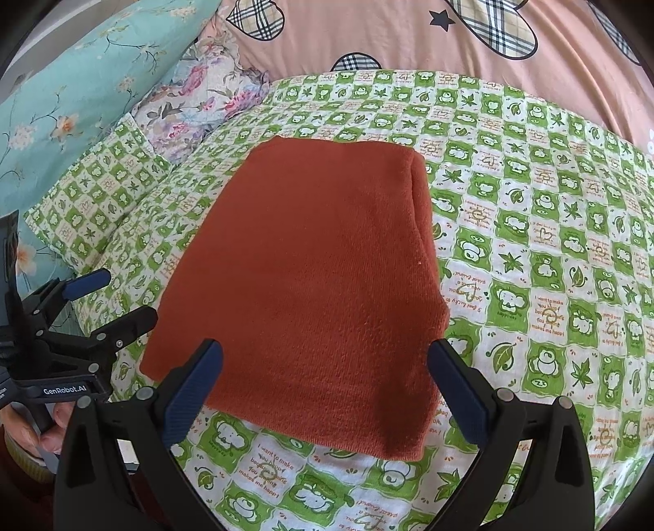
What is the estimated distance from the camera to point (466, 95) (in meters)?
0.29

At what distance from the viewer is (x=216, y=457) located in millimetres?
143

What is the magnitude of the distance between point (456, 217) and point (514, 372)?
0.522 ft

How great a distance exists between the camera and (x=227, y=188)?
27.8cm

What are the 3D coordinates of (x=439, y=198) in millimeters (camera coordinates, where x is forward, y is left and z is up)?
(245, -125, 78)

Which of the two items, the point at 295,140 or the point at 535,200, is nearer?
the point at 535,200

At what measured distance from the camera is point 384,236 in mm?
177

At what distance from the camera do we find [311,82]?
42.8 centimetres

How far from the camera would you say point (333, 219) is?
20.3 centimetres

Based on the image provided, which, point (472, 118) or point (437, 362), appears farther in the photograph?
point (472, 118)

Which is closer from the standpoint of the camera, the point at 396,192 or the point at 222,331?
the point at 222,331

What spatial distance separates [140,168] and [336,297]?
56.1 centimetres

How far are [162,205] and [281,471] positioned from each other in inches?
18.17

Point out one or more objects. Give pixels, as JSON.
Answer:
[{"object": "sheet", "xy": [97, 196]}]

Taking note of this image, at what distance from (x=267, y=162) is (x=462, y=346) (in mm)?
295

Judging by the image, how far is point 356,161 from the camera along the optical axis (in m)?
0.25

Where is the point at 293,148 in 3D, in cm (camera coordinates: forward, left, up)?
(29.8, 4.0, 15.8)

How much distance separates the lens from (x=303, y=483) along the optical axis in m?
0.13
